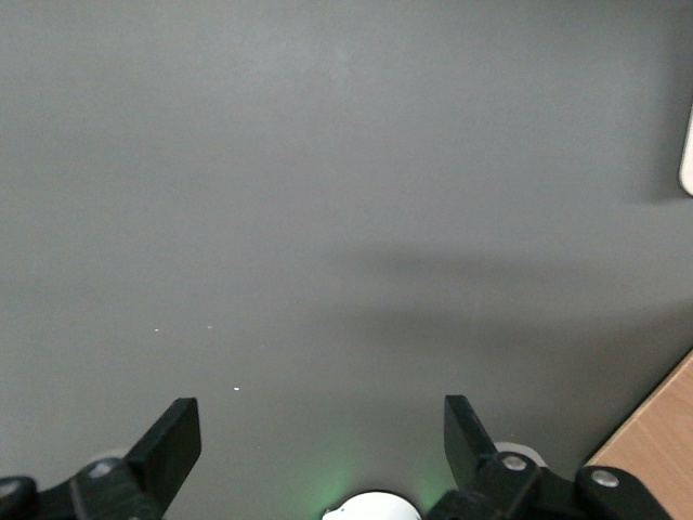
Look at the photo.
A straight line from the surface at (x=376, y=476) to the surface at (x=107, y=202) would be 58.1cm long.
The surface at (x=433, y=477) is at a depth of 67.4cm.
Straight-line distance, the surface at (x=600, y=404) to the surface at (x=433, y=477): 27.8cm.
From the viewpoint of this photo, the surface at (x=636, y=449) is 58.1cm away.
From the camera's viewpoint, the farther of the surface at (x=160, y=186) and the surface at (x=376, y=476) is the surface at (x=376, y=476).
